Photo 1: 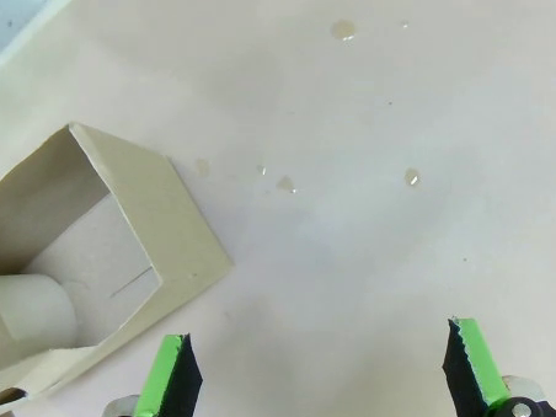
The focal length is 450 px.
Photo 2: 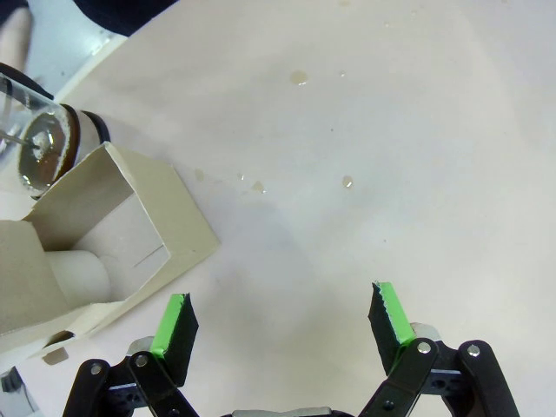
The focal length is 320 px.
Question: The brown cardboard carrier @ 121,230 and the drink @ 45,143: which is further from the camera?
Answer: the brown cardboard carrier

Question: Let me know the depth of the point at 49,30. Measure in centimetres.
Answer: approximately 136.6 centimeters

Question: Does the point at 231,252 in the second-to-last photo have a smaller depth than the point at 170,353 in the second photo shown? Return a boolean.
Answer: false

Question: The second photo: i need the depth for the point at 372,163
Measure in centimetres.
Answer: approximately 23.9 centimeters

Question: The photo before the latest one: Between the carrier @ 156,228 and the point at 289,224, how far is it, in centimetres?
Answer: approximately 8.3 centimeters

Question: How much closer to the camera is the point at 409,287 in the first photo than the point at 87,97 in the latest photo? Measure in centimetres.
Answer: 4.8 centimeters

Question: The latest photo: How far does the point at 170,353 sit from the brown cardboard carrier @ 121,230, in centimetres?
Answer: approximately 19.5 centimeters

